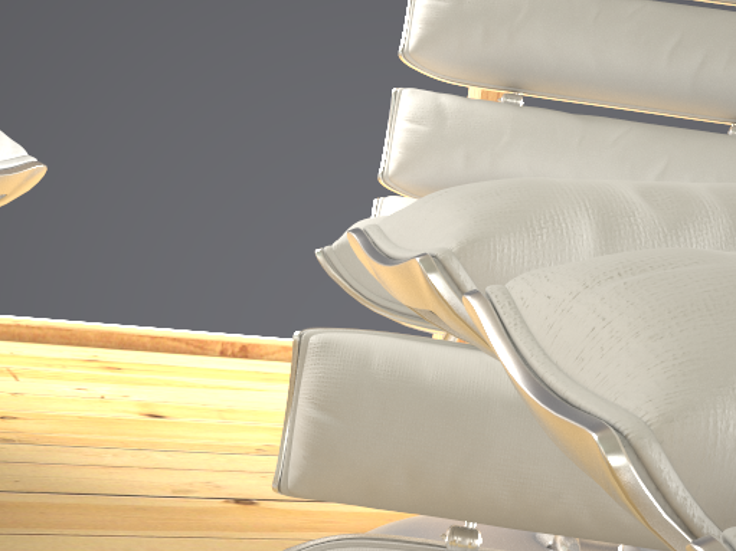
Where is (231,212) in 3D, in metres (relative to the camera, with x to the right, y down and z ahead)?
(-0.27, -0.12, 2.56)

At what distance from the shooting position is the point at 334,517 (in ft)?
5.01

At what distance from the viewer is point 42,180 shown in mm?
2427

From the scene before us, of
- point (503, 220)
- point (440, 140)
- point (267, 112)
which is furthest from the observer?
point (267, 112)

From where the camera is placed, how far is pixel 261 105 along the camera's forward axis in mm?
2552

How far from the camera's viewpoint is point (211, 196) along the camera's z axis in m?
2.54

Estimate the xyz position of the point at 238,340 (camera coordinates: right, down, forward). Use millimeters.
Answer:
(-262, 132, 2593)

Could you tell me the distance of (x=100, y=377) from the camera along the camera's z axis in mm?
2184

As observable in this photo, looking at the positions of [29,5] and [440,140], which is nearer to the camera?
[440,140]

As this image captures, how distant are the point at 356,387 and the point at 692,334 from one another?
592mm

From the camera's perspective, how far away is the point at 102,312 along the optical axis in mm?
2498

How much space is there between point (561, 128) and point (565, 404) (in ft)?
3.91

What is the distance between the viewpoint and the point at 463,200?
48 cm

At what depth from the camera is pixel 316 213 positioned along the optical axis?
8.59 feet

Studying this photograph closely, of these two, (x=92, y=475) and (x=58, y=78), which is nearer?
(x=92, y=475)

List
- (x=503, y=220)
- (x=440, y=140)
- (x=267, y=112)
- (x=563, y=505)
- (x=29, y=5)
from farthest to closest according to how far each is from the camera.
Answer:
(x=267, y=112)
(x=29, y=5)
(x=440, y=140)
(x=563, y=505)
(x=503, y=220)

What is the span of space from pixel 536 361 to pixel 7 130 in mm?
2187

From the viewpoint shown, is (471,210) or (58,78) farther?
(58,78)

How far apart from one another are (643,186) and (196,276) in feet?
6.88

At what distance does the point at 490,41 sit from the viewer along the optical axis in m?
1.52

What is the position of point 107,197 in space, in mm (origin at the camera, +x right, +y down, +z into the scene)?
(-497, -147, 2471)

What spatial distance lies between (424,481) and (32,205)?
67.1 inches

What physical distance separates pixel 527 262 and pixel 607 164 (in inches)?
41.3
